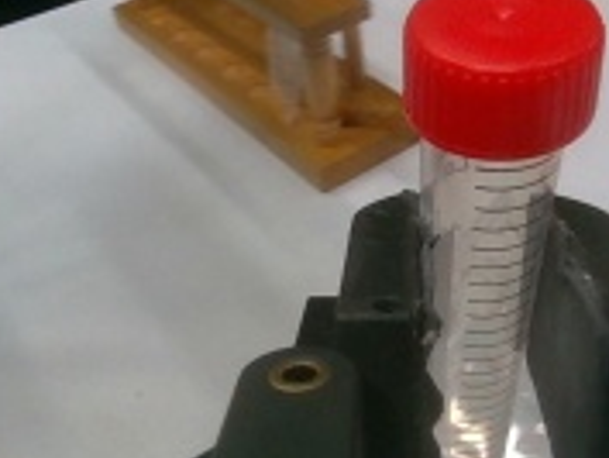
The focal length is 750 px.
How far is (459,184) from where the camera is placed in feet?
0.236

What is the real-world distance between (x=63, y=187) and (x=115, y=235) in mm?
53

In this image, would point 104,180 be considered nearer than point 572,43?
No

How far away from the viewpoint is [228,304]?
0.309m

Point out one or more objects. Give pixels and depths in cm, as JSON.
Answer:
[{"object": "wooden rack", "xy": [246, 67], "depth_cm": 42.5}]

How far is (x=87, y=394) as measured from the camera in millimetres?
287

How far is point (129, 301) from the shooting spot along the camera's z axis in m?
0.320

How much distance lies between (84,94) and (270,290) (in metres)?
0.208

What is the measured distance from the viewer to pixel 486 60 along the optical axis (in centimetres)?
5.9

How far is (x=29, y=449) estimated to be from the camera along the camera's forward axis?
274 millimetres

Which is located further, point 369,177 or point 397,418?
point 369,177

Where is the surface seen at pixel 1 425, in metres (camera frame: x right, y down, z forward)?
(-0.107, 0.070, 0.283)

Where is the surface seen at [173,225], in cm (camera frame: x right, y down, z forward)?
(-5.8, -0.2, 35.1)

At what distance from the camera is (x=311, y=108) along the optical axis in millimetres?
343

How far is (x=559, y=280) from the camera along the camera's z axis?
3.20 inches

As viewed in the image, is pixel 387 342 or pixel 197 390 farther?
pixel 197 390

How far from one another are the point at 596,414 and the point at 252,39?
39.7 cm

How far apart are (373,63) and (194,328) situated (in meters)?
0.204
